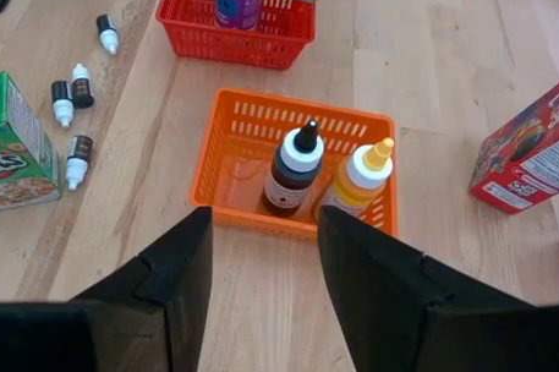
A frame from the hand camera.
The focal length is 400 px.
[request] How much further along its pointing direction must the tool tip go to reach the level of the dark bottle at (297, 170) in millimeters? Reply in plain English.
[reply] Looks like 151 millimeters.
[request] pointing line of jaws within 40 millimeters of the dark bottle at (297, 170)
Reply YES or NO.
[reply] NO
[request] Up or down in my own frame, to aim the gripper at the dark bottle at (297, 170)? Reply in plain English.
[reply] Move down.
